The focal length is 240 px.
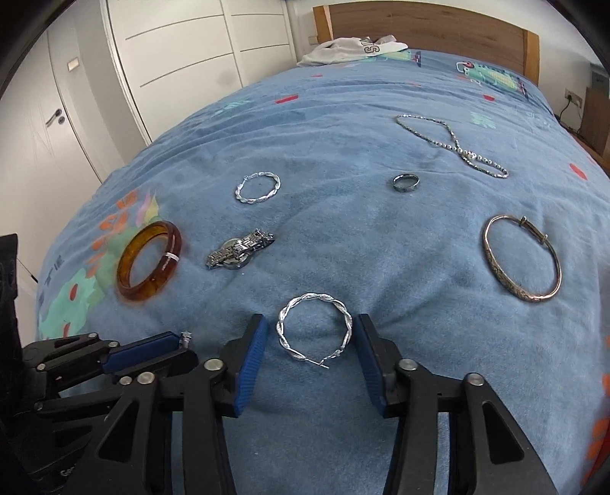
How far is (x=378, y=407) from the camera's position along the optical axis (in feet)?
0.221

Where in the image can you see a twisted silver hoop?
[313, 328]

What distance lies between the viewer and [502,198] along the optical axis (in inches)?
5.29

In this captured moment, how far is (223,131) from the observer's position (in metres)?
0.293

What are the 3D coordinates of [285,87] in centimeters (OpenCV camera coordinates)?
(-6.4, -45.0, 49.1)

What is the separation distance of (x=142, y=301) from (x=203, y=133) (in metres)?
0.310

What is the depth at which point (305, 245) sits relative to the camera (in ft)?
0.468

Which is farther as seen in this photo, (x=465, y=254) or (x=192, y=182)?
(x=192, y=182)

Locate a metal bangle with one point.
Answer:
(522, 263)

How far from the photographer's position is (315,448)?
0.073m

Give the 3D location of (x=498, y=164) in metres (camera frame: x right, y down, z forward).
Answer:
(0.190, -0.096, 0.165)

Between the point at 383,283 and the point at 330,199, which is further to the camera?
the point at 330,199

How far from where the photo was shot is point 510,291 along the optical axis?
9.4cm

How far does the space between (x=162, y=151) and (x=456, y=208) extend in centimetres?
47.8

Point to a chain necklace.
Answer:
(454, 147)

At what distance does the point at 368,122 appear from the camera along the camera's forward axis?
23.6cm

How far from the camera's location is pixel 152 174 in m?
0.277

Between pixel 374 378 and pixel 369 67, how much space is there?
102.3 cm

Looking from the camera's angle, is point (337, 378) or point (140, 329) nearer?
point (337, 378)

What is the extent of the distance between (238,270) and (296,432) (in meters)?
0.100
